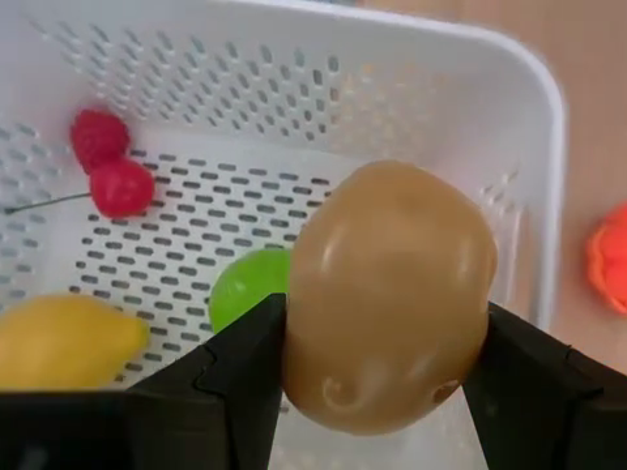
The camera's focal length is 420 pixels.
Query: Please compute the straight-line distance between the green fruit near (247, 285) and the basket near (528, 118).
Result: Approximately 10.1 centimeters
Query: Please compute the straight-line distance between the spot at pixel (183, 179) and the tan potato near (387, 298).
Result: Approximately 14.8 centimeters
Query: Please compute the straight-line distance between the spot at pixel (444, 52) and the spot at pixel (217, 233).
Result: Approximately 11.8 centimeters
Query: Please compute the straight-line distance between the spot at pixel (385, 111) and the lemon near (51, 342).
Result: Approximately 14.4 centimeters
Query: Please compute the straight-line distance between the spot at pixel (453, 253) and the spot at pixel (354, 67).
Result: Approximately 8.8 centimeters
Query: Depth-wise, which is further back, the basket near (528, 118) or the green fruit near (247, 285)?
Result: The green fruit
